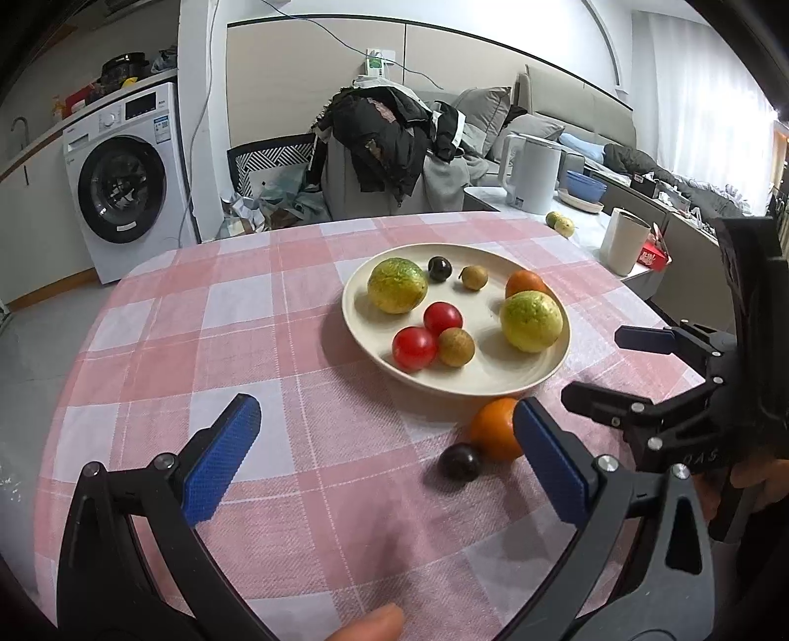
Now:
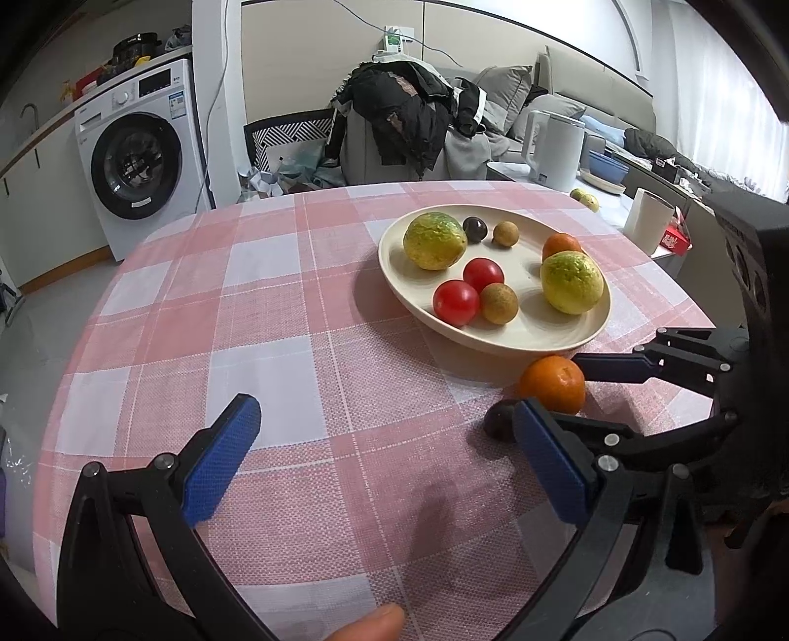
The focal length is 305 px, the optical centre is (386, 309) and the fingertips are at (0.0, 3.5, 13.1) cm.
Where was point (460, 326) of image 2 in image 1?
[417, 370]
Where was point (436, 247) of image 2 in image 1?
[396, 294]
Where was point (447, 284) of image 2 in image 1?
[404, 331]
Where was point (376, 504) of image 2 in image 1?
[338, 532]
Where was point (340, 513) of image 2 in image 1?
[307, 539]
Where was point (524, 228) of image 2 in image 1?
[491, 264]
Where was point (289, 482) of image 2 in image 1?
[262, 512]
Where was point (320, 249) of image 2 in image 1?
[292, 291]
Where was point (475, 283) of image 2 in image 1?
[434, 327]
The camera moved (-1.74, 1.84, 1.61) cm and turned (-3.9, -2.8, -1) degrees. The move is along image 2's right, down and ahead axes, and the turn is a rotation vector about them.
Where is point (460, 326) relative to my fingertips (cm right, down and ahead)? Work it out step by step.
In image 1: (417, 370)
Lens distortion: small
With the camera's turn undone = (417, 370) rotated by (3.9, 2.8, 1) degrees = (431, 350)
Shift in x = 431 - 460 = -29 px
Pixels from centre = 431 - 386 = 45 px
Depth = (focal length * move right - pixels from centre * move ahead) / shift = (305 * (-1.74) - 45 * 1.61) / (-29) = (-530.7 - 72.45) / (-29) = -603.15 / (-29) = 20.8 cm
Right of the camera = (x - centre x) * depth / focal length = (460 - 386) * 20.8 / 305 = 5.0 cm
Down from the camera = (y - centre y) * depth / focal length = (326 - 309) * 20.8 / 305 = 1.2 cm
Offset = (right, down, depth) - fingertips = (5.0, 1.2, 20.8) - (0.0, 3.5, 13.1) = (5.0, -2.3, 7.7) cm
Between the fingers? no
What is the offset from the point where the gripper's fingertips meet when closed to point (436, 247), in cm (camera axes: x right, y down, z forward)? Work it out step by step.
In image 1: (396, 294)
Lens distortion: small
With the camera's turn undone = (396, 294) rotated by (3.9, 2.8, 1) degrees = (412, 273)
Shift in y = 273 - 247 = 26 px
Pixels from centre = 273 - 309 = -36 px
Depth = (focal length * move down - pixels from centre * move ahead) / shift = (305 * 1.84 - (-36) * 1.61) / 26 = (561.2 - (-57.96)) / 26 = 619.16 / 26 = 23.8 cm
Right of the camera ≈ 4.0 cm
Down from the camera ≈ -5.0 cm
Offset = (right, down, depth) - fingertips = (4.0, -5.0, 23.8) - (0.0, 3.5, 13.1) = (4.0, -8.5, 10.7) cm
Between the fingers? no
